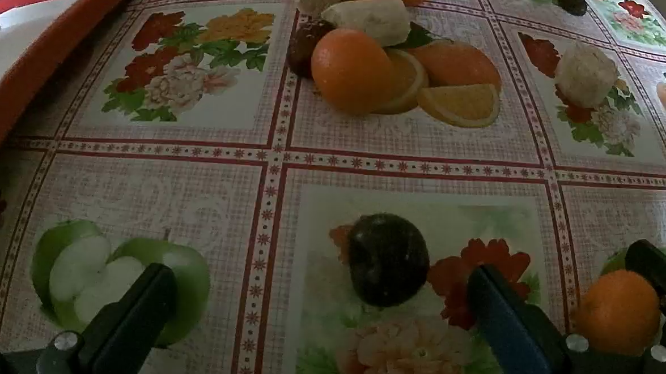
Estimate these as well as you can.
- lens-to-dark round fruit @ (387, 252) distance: 10 cm
